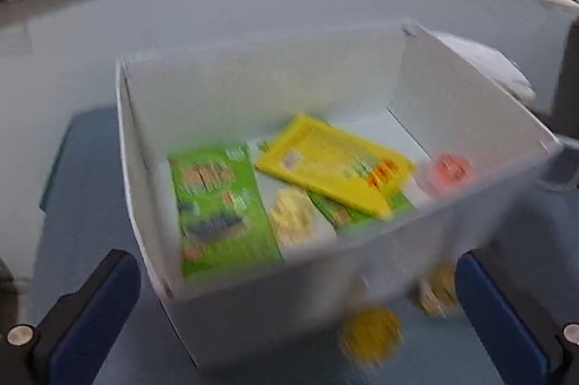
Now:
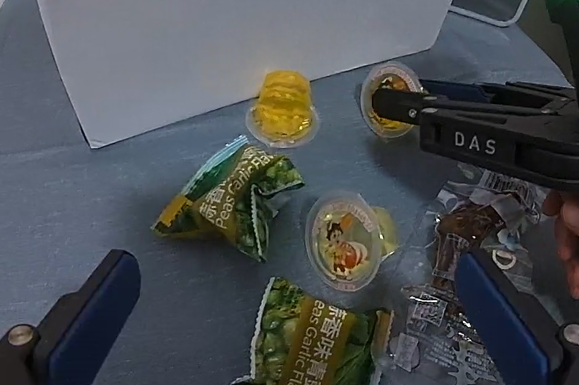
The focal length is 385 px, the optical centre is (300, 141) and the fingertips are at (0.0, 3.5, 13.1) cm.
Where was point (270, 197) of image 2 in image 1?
out of view
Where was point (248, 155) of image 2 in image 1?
out of view
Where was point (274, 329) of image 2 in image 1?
out of view
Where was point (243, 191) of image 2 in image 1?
out of view
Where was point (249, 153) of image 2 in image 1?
out of view
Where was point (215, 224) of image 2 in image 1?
out of view
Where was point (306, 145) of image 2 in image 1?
[391, 365]
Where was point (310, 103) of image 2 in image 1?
[398, 332]
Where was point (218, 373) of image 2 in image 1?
out of view
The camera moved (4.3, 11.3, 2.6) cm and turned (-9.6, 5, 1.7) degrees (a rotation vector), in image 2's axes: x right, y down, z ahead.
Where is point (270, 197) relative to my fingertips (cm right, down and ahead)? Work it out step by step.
Match in image 1: out of view, so can't triangulate
Depth ≈ 18.6 cm
Right of the camera = (x - centre x) * depth / focal length = (270 - 300) * 18.6 / 385 = -1.4 cm
Down from the camera = (y - centre y) * depth / focal length = (197 - 141) * 18.6 / 385 = 2.7 cm
From the fingertips = (right, down, depth) - fingertips = (-1.4, 2.7, 18.6) - (0.0, 3.5, 13.1) = (-1.4, -0.8, 5.5) cm
Would the fingertips close on that exact spot? no
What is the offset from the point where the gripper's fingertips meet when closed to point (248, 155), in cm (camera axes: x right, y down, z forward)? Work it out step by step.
Match in image 1: out of view, so can't triangulate
Depth ≈ 18.6 cm
Right of the camera = (x - centre x) * depth / focal length = (248 - 300) * 18.6 / 385 = -2.5 cm
Down from the camera = (y - centre y) * depth / focal length = (155 - 141) * 18.6 / 385 = 0.7 cm
From the fingertips = (right, down, depth) - fingertips = (-2.5, 0.7, 18.6) - (0.0, 3.5, 13.1) = (-2.5, -2.8, 5.5) cm
Would the fingertips close on that exact spot? no
